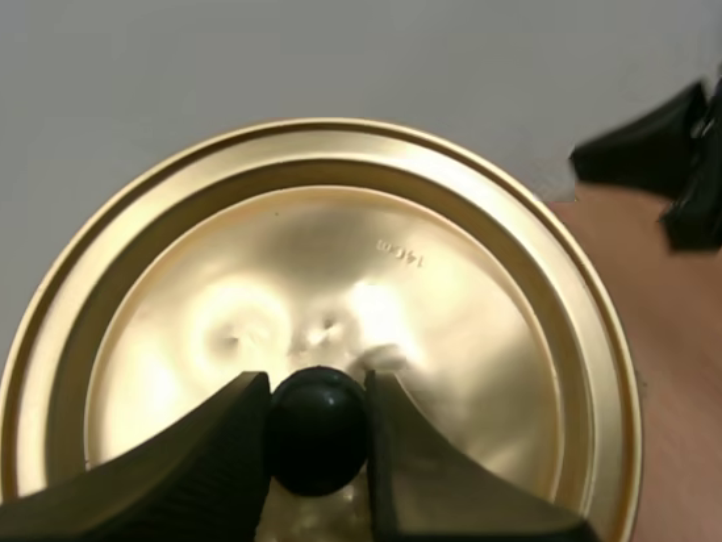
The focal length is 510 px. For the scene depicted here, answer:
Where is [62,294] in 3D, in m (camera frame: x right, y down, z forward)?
(-0.083, 0.006, 0.144)

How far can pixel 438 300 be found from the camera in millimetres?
151

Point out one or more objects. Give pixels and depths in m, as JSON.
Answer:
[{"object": "lid", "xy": [470, 330], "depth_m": 0.148}]

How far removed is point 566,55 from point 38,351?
424mm

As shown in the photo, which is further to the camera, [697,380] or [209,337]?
[697,380]

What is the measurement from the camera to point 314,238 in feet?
0.51

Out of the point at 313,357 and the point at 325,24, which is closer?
the point at 313,357

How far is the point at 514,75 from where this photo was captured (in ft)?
1.33

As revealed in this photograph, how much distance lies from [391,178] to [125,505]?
11.4 centimetres

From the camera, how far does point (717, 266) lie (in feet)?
1.52

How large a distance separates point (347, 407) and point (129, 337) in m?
0.07

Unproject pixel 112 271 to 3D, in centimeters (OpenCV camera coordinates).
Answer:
(-7.1, 0.0, 14.8)

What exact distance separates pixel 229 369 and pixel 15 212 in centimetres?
26.5

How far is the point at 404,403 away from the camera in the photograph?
0.334ft

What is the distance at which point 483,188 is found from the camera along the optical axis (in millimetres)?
149

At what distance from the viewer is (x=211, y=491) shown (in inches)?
3.36

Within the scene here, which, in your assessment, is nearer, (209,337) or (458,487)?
(458,487)

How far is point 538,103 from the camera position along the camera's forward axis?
0.44 metres
